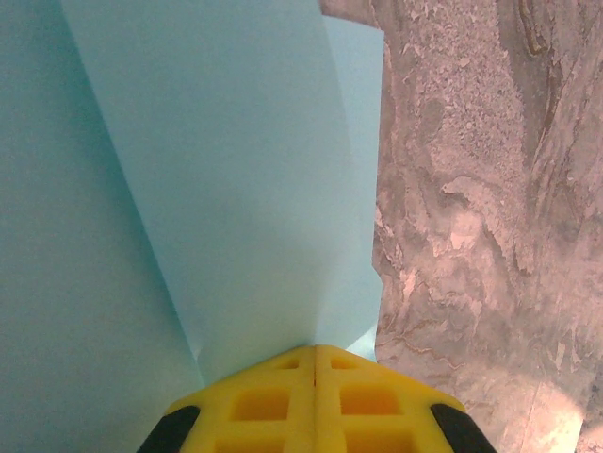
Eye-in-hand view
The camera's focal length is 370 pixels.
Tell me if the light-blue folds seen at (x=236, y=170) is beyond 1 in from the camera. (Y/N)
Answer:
Y
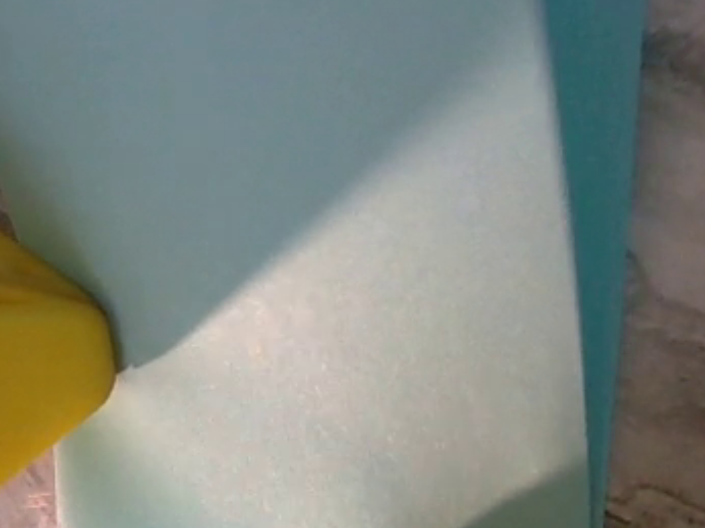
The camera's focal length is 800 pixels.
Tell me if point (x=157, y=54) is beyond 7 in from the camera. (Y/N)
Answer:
N
